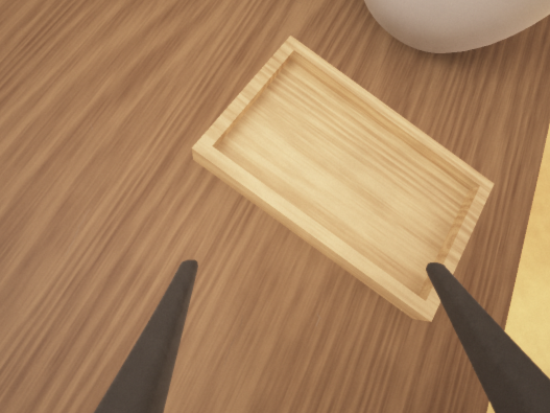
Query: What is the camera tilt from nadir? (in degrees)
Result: 17°.
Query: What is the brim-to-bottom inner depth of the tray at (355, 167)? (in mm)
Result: 11 mm.
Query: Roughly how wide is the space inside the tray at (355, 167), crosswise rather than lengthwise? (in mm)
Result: 95 mm.
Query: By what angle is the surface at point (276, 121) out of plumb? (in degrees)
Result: 90°.
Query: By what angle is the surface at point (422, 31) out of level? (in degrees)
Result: 69°.
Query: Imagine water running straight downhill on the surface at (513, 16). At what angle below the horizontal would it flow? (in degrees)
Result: 87°.
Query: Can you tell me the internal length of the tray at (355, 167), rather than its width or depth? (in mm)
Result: 165 mm.
